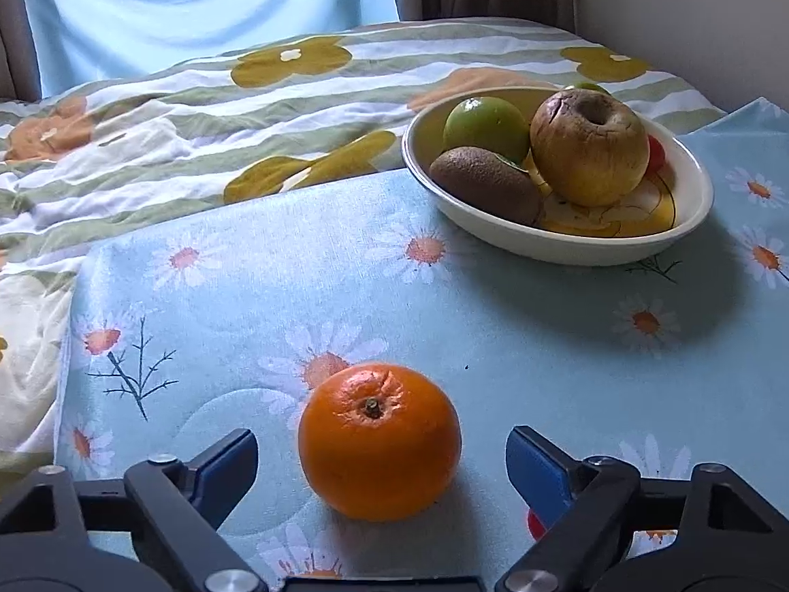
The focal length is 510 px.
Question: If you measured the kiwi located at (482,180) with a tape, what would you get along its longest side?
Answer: I'd guess 6.0 centimeters.

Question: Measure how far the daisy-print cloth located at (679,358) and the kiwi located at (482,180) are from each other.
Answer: My estimate is 13.3 centimeters.

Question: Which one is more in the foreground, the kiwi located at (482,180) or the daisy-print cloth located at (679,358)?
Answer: Should be the daisy-print cloth.

